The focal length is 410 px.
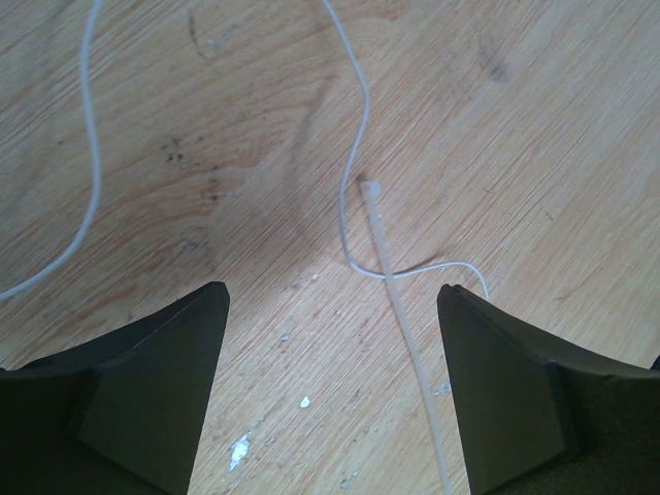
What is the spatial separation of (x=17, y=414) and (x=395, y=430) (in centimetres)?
19.5

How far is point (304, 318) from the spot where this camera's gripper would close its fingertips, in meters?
0.036

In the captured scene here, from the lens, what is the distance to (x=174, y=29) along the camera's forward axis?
14.4cm

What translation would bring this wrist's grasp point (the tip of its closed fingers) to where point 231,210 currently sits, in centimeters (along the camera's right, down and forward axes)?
(-3.4, -3.3, 1.2)

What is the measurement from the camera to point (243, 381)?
0.175 meters

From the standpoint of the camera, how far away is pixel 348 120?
6.96 inches

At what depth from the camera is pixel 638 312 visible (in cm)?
29.5

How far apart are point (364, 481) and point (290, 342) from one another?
0.093 m

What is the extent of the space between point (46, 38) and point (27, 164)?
0.041 m

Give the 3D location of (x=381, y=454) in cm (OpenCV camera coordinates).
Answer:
(2.7, 10.9, 21.3)

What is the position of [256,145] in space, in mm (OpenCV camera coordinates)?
(-30, -41, 162)

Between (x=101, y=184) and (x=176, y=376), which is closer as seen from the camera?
(x=176, y=376)

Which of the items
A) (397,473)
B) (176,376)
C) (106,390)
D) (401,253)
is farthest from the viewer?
(397,473)

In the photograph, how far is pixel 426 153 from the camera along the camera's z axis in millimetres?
196

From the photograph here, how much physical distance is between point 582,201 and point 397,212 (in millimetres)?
137

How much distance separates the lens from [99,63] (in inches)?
5.35

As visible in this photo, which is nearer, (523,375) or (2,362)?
(523,375)

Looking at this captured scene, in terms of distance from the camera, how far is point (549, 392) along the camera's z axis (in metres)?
0.070

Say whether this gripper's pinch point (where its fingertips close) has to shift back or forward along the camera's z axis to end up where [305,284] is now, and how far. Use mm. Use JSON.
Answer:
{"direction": "forward", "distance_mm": 31}

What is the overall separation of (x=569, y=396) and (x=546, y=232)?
0.200 meters

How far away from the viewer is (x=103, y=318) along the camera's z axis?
148 mm

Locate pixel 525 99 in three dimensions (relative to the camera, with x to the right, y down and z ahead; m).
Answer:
(0.105, -0.081, 0.217)

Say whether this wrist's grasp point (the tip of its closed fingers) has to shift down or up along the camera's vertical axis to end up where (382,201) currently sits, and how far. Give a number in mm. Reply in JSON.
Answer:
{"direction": "up", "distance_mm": 40}

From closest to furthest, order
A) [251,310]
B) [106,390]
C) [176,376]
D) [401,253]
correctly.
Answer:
[106,390], [176,376], [251,310], [401,253]

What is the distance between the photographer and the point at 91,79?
136 mm

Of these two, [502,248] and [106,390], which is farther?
[502,248]
